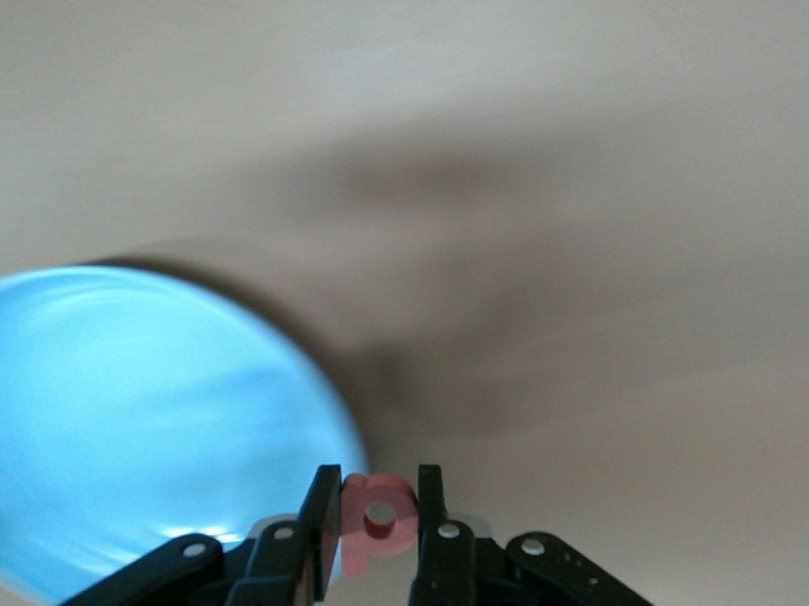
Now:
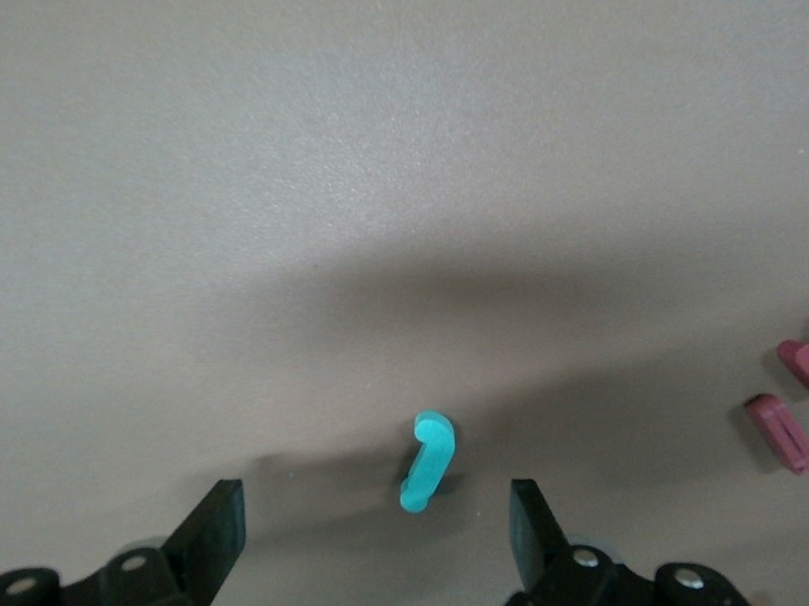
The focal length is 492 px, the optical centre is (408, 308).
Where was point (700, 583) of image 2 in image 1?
on the gripper
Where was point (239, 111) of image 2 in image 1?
out of view
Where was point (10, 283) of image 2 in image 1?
[768, 279]
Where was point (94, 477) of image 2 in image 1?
[770, 421]
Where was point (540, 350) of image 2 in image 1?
out of view
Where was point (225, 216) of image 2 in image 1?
out of view
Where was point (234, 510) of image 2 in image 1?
on the gripper
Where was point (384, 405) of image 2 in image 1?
out of view
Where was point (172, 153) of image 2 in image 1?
out of view
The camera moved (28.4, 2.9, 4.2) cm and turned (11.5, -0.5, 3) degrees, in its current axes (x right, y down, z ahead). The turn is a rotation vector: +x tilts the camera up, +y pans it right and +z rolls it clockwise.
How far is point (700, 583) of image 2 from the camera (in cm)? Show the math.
Match in image 1: it moves with the camera, so can't triangulate
Estimated depth ≈ 9.4 cm
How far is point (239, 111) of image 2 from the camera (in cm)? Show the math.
Match in image 1: out of view, so can't triangulate
Estimated depth ≈ 15.0 cm
